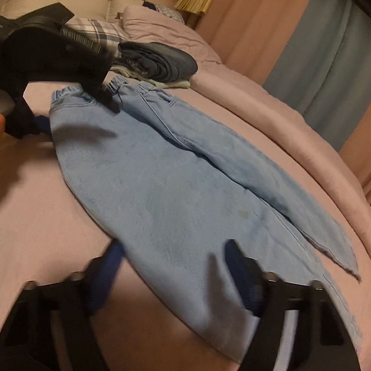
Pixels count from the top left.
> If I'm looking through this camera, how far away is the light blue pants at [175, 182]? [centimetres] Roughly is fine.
about 18 cm
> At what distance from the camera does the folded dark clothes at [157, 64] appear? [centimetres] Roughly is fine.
about 39 cm
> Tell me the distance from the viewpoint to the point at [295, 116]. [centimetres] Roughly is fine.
about 84 cm
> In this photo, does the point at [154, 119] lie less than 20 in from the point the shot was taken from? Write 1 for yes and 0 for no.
1
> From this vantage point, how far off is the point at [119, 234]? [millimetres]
about 115 mm
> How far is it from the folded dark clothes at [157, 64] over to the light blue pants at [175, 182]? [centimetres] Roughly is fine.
about 39 cm
